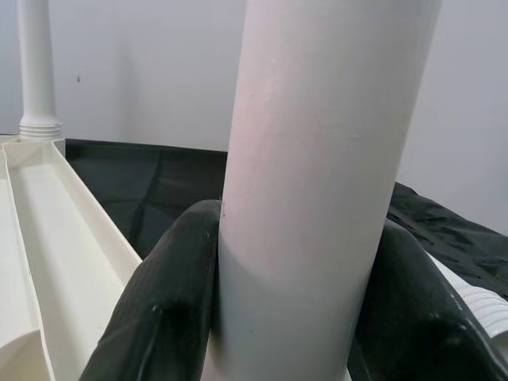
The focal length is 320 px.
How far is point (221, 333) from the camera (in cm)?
7.0
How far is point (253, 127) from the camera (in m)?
0.061
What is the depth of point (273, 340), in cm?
6.6
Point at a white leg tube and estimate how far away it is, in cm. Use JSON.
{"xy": [330, 73], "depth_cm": 5.6}
